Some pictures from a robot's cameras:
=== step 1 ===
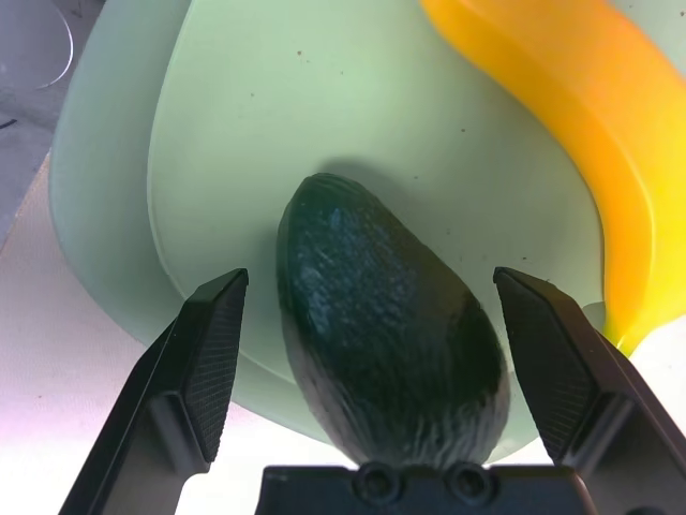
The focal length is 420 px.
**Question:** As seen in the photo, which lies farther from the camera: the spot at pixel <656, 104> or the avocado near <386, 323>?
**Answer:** The spot at pixel <656, 104>

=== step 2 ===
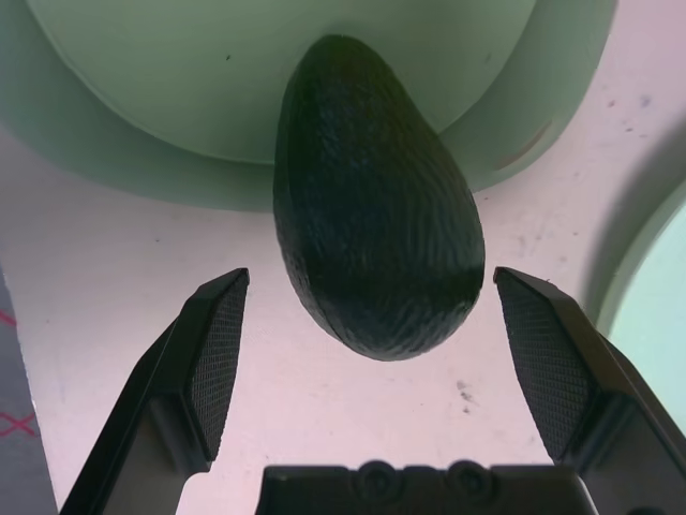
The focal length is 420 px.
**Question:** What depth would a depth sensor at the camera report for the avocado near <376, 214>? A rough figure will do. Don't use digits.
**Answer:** Nine centimetres

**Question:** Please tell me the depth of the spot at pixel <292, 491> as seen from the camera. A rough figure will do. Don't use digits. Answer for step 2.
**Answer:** Six centimetres

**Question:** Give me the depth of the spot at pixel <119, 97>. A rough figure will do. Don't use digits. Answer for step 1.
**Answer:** Fourteen centimetres

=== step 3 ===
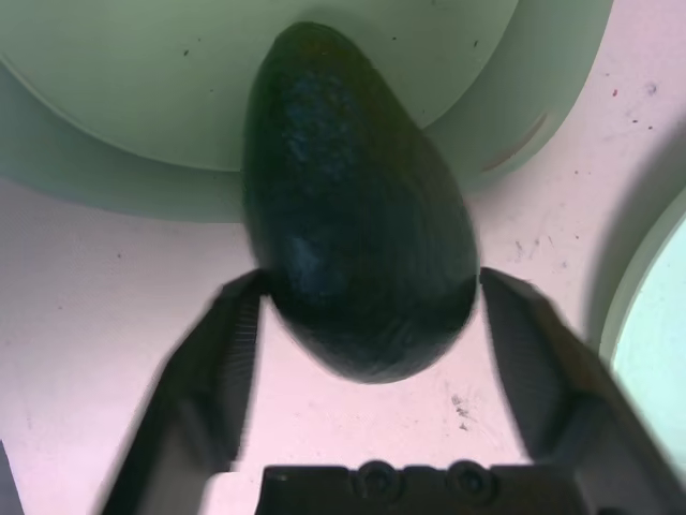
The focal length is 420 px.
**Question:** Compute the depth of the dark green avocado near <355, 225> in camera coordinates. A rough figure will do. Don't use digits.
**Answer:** Nine centimetres

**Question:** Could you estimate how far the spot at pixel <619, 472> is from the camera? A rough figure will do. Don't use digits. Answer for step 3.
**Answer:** Seven centimetres

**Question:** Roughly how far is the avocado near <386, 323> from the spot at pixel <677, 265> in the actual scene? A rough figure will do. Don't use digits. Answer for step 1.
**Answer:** Eleven centimetres

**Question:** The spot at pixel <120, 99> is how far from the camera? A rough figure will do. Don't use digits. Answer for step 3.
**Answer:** Thirteen centimetres

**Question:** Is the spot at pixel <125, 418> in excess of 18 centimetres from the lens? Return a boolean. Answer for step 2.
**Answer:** False

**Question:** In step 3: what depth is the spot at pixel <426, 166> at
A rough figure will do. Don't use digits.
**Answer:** Ten centimetres

